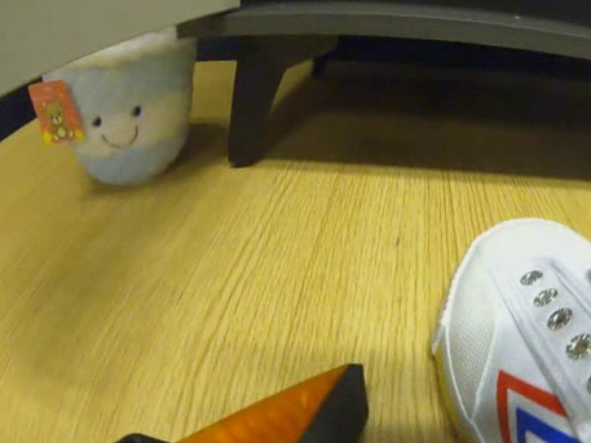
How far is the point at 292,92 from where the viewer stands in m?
0.451

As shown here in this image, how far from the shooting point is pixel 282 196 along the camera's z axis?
0.912 ft

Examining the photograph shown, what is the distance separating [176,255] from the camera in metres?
0.241

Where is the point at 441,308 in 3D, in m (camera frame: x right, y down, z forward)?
(0.066, 0.047, 0.181)

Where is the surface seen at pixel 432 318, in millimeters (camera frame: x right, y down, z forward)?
(61, 52, 179)

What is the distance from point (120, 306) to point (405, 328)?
15.1 centimetres

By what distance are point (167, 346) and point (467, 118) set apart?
0.336 m

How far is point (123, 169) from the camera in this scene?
1.022 ft

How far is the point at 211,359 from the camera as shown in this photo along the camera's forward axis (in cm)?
17.8

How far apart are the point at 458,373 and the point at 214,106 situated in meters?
0.391

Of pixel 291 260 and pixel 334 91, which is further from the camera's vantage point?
pixel 334 91

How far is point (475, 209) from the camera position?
0.240 m

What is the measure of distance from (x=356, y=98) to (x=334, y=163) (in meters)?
0.153

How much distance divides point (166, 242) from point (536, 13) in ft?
1.029

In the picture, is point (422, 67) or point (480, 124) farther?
point (422, 67)

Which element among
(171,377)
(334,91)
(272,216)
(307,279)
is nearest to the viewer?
(171,377)

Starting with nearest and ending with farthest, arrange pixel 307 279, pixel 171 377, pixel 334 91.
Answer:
1. pixel 171 377
2. pixel 307 279
3. pixel 334 91

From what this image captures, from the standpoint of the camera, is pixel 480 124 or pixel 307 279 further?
pixel 480 124

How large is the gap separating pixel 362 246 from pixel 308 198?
62mm

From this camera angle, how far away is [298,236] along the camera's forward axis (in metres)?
0.242

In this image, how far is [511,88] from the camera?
1.413ft

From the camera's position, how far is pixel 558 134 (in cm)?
31.4

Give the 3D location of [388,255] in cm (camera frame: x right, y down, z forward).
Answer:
(5.0, 2.1, 21.9)
